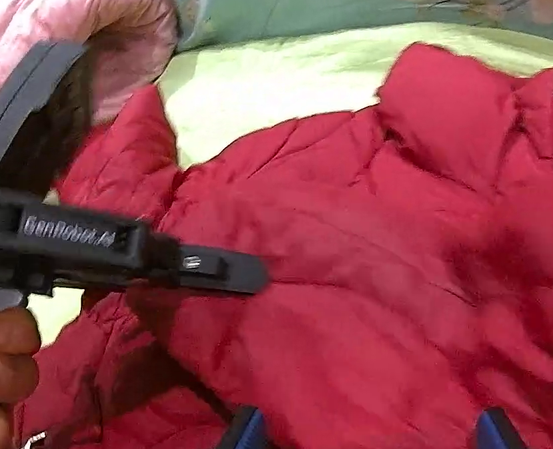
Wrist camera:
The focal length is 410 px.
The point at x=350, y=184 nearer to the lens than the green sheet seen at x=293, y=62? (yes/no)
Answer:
yes
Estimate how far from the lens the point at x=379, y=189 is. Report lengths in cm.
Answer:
25.8cm
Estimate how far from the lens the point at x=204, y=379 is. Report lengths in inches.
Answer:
6.4in
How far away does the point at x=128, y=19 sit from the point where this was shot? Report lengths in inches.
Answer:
22.2in
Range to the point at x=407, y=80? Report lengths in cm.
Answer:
29.8cm
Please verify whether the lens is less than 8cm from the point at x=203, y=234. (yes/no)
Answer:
no
